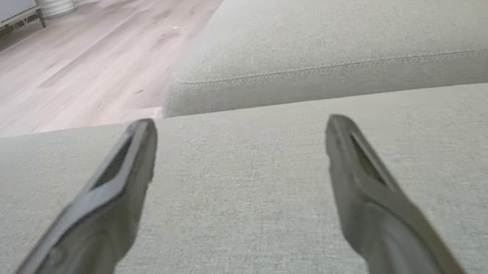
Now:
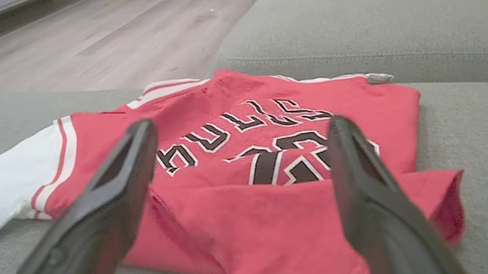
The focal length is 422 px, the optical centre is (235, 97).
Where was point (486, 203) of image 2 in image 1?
[444, 238]
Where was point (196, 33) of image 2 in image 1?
[160, 53]
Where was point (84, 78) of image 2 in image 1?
[45, 112]
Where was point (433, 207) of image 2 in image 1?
hidden
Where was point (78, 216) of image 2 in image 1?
on the gripper
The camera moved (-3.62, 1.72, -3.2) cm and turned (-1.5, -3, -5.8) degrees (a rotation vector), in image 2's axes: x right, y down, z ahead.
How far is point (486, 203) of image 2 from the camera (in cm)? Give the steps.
Same point in image 1: (444, 238)
Lens distortion: small
Without the rotation = (444, 238) rotated by (1.5, 3, 5.8) degrees = (455, 251)
Parallax in y = 251 - 203 = 48 px
Pixels from centre = 251 - 97 = 154 px
Depth = (focal length · move down - pixels from centre · move ahead) / parallax = (422 · 1.72 - 154 · (-3.2)) / 48 = (725.84 - (-492.8)) / 48 = 1218.64 / 48 = 25.4 cm
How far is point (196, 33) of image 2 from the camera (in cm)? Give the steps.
Same point in image 1: (160, 53)
Lens distortion: small
Without the rotation = (160, 53) rotated by (1.5, 3, 5.8) degrees = (188, 36)
Parallax in x = 188 - 196 = -8 px, too small to triangulate
Depth by eye ≈ 196.1 cm
